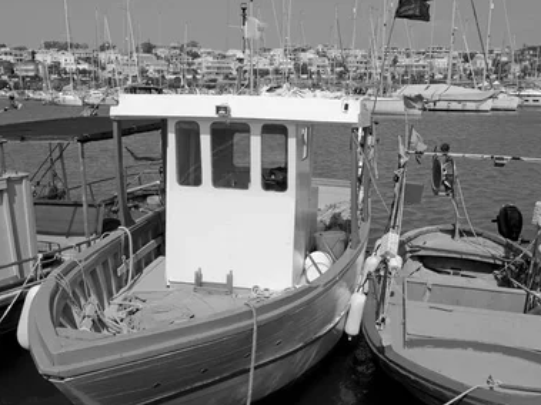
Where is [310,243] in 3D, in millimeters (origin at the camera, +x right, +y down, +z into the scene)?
(624, 638, 9041)

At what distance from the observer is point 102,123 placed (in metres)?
12.5

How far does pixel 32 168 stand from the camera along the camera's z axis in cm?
2960

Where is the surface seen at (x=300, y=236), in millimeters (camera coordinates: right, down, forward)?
(409, 460, 7903)

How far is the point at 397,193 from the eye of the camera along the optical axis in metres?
9.71

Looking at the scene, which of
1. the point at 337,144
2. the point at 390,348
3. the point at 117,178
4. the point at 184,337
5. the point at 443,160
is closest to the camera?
the point at 184,337

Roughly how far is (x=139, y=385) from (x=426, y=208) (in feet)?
56.6

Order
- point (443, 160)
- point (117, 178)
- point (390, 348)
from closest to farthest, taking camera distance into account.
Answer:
point (390, 348) → point (117, 178) → point (443, 160)

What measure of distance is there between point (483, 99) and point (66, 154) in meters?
45.5

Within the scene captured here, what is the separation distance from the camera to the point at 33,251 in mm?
9736

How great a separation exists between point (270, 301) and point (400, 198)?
174 inches

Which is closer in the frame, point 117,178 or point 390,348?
point 390,348

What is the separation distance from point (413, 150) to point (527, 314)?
3497mm

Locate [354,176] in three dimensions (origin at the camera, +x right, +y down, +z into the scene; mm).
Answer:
(1171, -364, 8102)

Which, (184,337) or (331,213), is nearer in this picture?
(184,337)

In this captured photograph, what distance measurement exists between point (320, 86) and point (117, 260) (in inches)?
2606

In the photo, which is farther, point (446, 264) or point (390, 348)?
point (446, 264)

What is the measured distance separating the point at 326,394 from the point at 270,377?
1.92 meters

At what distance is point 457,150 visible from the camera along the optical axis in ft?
119

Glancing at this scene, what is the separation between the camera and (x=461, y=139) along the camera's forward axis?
4216cm

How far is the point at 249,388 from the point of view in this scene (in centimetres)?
578

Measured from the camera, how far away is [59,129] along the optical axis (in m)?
11.0

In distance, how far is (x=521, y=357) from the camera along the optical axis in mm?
6996
